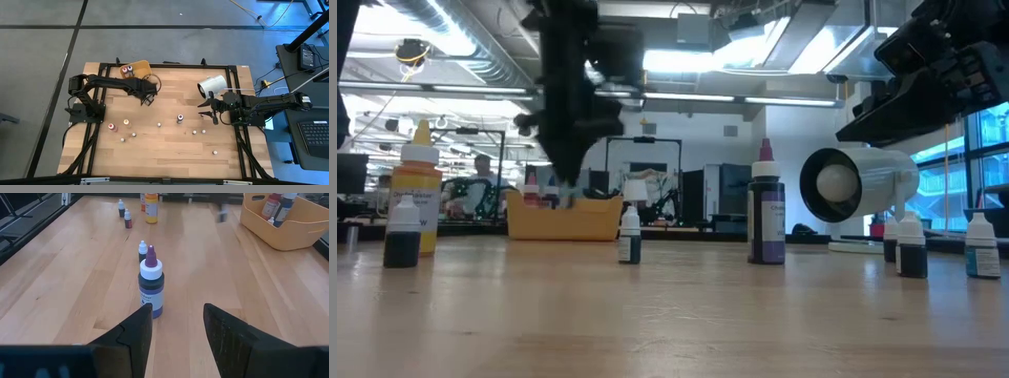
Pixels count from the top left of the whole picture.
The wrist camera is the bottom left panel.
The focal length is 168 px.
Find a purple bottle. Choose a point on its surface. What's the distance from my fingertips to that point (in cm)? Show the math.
Where the fingertips would meet: at (180, 312), depth ≈ 10.9 cm
Purple bottle: at (151, 285), depth ≈ 20.7 cm
Ahead = object depth - fingertip depth = 20.7 - 10.9 = 9.8 cm
Right of the fingertips ≈ -2.6 cm
Down from the fingertips ≈ -1.8 cm
Straight-line distance = √(ahead² + right² + down²) = √(9.8² + (-2.6)² + (-1.8)²) = 10.3 cm
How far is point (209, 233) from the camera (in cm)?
44.3
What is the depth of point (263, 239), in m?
0.408
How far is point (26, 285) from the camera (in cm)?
29.3
